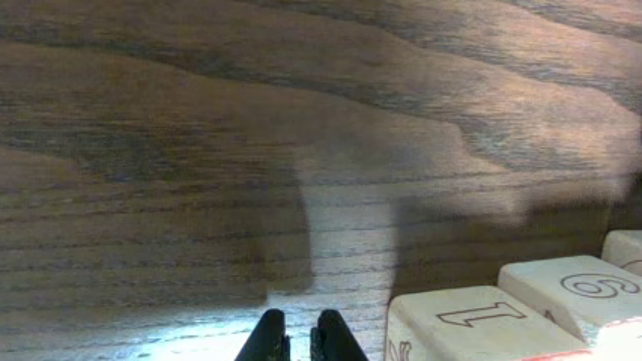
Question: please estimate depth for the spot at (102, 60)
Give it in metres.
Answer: 0.084 m

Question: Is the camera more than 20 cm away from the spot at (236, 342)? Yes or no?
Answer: no

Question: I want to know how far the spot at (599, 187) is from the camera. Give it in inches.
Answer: 5.1 in

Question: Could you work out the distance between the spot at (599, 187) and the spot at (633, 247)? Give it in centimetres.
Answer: 1.7 cm

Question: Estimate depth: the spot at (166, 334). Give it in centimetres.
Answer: 9.9 cm

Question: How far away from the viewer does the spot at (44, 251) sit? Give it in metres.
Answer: 0.088 m

